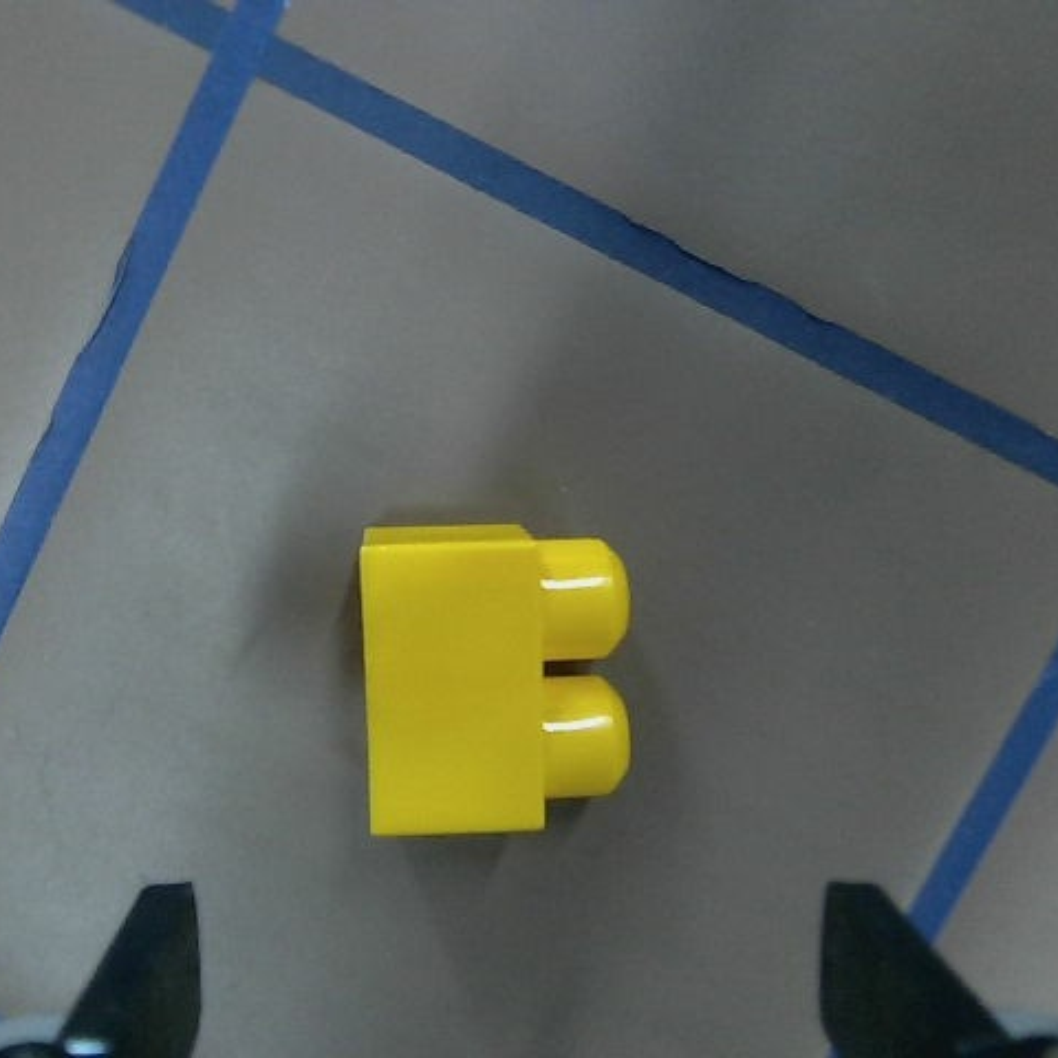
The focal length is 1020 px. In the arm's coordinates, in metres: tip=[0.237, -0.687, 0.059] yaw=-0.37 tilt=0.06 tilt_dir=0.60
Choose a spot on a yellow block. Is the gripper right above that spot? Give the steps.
Yellow block: at (479, 737)
Going straight down, the gripper lands at: (490, 793)
Gap right in the picture ≈ -0.002 m
Gap up in the picture ≈ 0.012 m
Picture right, in the arm's axes = (cos(yaw), sin(yaw)) = (cos(-0.37), sin(-0.37)) = (0.932, -0.362)
Picture up, in the arm's axes = (-sin(yaw), cos(yaw)) = (0.362, 0.932)
Move = gap right * picture right + gap up * picture up = -0.002 * (0.932, -0.362) + 0.012 * (0.362, 0.932) = (0.002, 0.012) m
Target = tip + move = (0.237, -0.687) + (0.002, 0.012) = (0.239, -0.675) m
Length of the move = sqrt(0.002^2 + 0.012^2) = 0.012 m
Lined up (within 0.02 m)? 0.012 < 0.02, so yes
